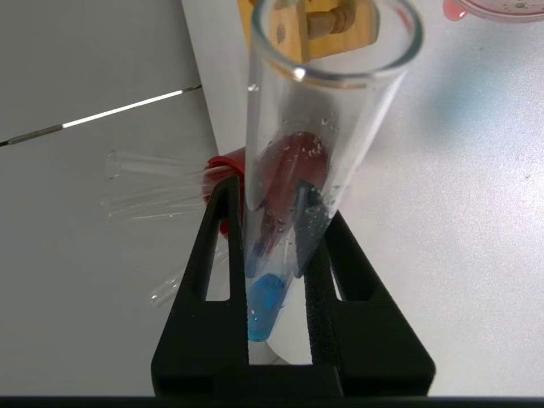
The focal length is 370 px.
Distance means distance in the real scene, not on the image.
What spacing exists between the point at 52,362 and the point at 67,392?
0.041m

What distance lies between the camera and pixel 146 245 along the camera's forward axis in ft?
1.289

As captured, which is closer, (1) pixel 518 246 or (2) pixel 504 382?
(1) pixel 518 246

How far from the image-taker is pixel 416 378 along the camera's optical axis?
6.8cm

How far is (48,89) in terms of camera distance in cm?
30.0

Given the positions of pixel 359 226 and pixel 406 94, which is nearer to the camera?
pixel 406 94

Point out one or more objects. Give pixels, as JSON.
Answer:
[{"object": "container", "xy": [518, 7]}]

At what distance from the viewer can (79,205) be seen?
0.336 m

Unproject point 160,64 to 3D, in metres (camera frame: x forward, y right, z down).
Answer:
(0.367, -0.116, -0.144)

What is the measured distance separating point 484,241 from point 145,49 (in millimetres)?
336

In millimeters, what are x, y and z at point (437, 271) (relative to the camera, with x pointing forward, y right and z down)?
(293, 126, 52)

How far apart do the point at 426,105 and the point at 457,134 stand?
2.6 cm

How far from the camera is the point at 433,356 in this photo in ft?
1.094

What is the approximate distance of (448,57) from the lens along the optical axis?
22.4 centimetres

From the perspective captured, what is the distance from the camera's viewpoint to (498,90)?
0.214m

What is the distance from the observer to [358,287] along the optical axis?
90 mm

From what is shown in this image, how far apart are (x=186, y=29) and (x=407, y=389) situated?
0.398 m

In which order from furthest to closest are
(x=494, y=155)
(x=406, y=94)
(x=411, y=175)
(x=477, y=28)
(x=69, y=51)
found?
(x=69, y=51) > (x=411, y=175) > (x=406, y=94) > (x=494, y=155) > (x=477, y=28)
